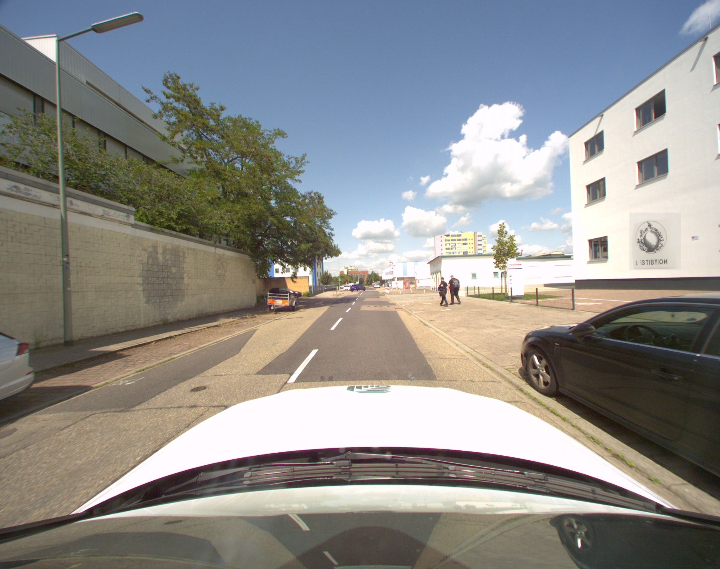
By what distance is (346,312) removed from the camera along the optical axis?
15232 mm

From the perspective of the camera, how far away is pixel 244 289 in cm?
1850

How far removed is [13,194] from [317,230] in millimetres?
17770

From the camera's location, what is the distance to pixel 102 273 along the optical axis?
882 cm

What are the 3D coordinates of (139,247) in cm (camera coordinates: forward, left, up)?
(1023, 855, 131)

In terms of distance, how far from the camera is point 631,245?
61.3 ft

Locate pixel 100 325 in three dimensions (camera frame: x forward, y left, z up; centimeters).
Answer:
(870, 853, -136)

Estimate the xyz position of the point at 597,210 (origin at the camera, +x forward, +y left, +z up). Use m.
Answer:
(21.38, -18.47, 5.70)

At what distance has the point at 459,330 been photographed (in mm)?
8539

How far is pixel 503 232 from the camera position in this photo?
20137 mm

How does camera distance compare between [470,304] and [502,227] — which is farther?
[502,227]

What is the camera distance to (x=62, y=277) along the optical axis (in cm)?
767

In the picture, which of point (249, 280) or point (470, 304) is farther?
point (249, 280)

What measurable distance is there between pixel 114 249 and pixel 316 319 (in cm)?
776

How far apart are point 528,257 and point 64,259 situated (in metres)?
38.6

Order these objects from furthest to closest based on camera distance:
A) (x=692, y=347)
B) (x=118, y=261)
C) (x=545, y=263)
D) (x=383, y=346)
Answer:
(x=545, y=263) > (x=118, y=261) > (x=383, y=346) > (x=692, y=347)

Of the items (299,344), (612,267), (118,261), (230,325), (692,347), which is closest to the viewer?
(692,347)

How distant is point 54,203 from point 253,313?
1012 centimetres

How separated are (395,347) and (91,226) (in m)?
10.2

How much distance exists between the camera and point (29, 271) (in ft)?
22.8

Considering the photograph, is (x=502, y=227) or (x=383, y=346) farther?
(x=502, y=227)

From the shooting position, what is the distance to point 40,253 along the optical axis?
7183 mm

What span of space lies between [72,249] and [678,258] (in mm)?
28119
